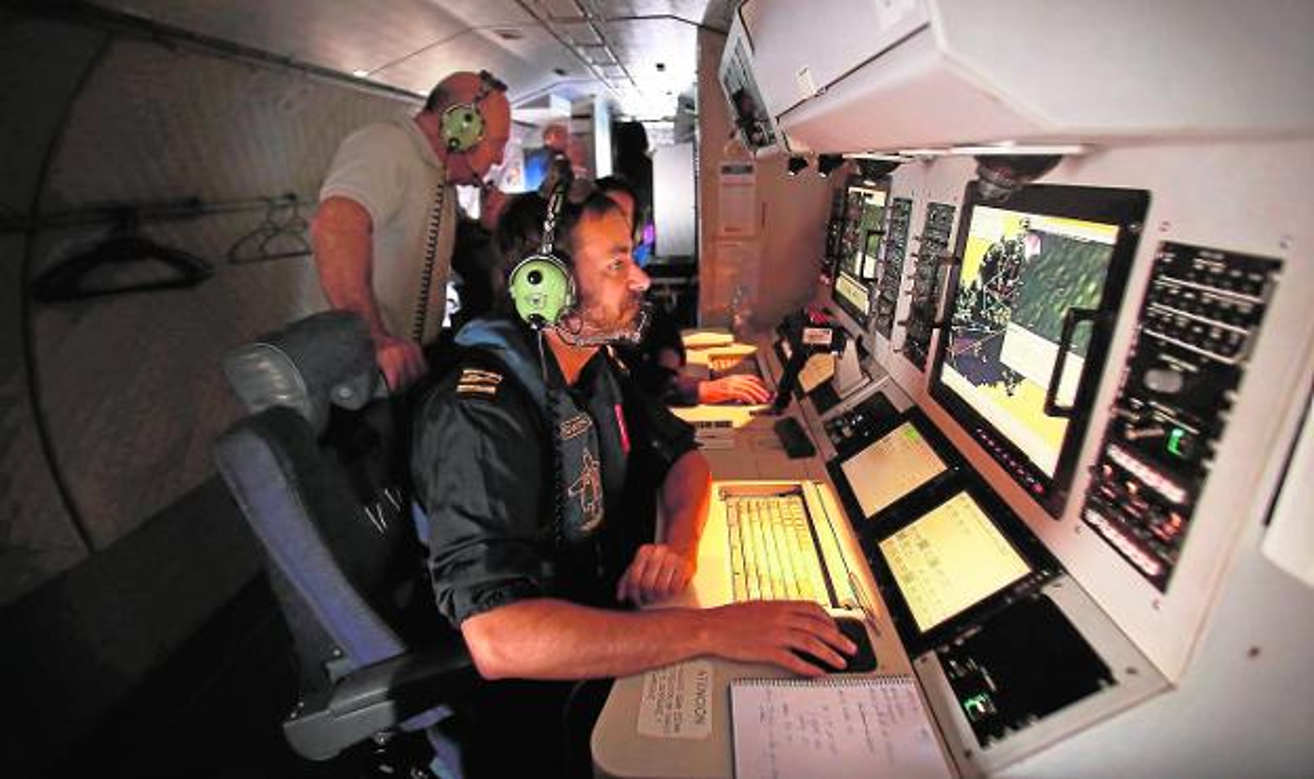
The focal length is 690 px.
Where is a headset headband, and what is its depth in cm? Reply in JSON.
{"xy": [554, 213], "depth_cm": 101.2}
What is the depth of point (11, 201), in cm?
148.7
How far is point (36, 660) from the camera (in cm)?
150.3
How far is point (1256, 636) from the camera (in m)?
0.624
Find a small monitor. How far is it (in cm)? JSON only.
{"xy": [1037, 325], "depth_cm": 89.0}
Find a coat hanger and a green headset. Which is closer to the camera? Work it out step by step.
Coat hanger: at (121, 266), depth ≈ 176.5 cm
Green headset: at (544, 272), depth ≈ 97.5 cm
Comparison: 97.5 < 176.5
Closer to the camera: green headset
